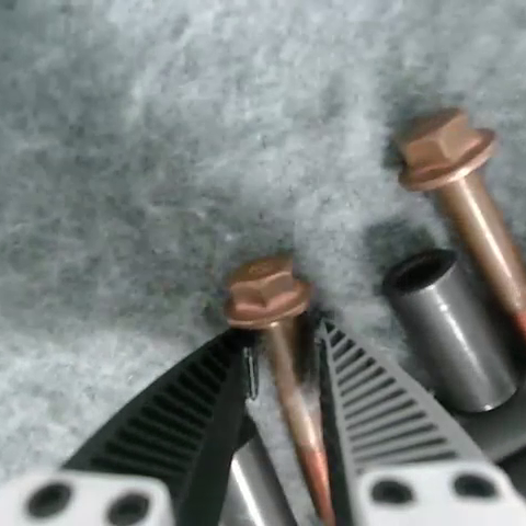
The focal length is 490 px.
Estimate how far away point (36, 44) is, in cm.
10.7
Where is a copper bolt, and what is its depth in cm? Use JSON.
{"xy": [266, 293], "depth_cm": 11.1}
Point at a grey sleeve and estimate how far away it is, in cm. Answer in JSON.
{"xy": [448, 340], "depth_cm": 11.2}
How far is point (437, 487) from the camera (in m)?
0.074
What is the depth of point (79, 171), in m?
0.115
